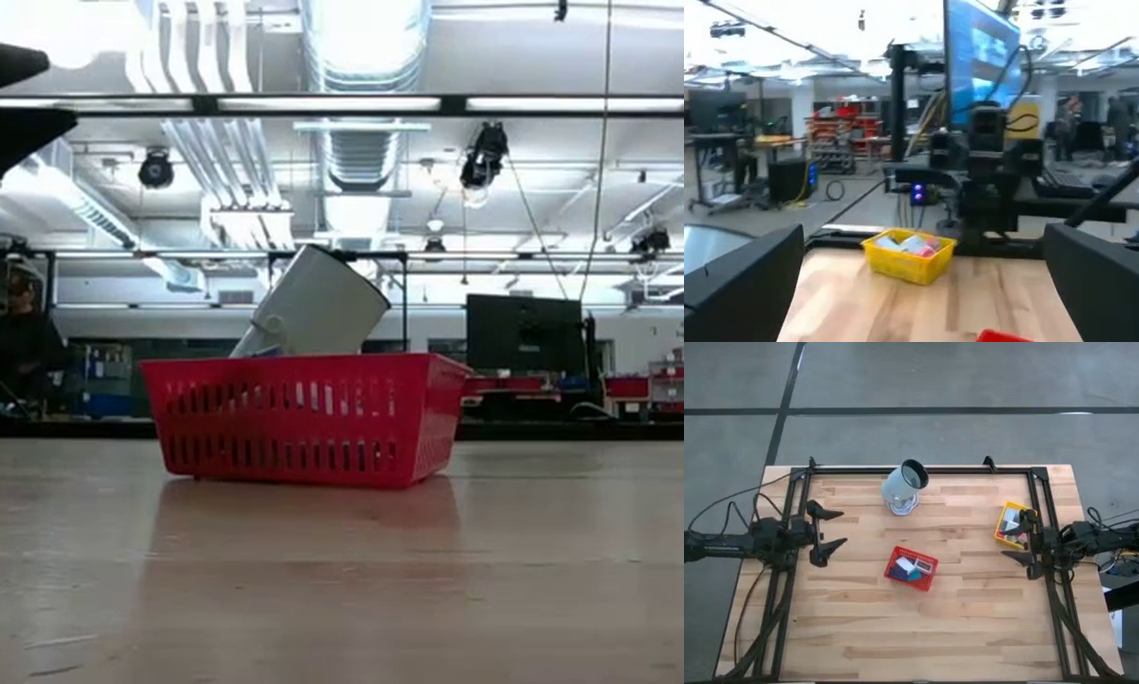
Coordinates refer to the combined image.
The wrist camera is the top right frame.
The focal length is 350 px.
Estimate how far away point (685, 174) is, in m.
5.101
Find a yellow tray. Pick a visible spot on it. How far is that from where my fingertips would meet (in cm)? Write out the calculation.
Where the fingertips would meet: pixel (926, 235), depth ≈ 11.0 cm
Yellow tray: pixel (909, 254), depth ≈ 61.5 cm
Forward = object depth - fingertip depth = 61.5 - 11.0 = 50.5 cm
Right of the fingertips ≈ 1.7 cm
Down from the fingertips ≈ 12.0 cm
Distance = √(forward² + right² + down²) = √(50.5² + 1.7² + 12.0²) = 51.9 cm
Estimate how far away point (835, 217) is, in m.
4.041
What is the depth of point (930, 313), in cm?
52.8
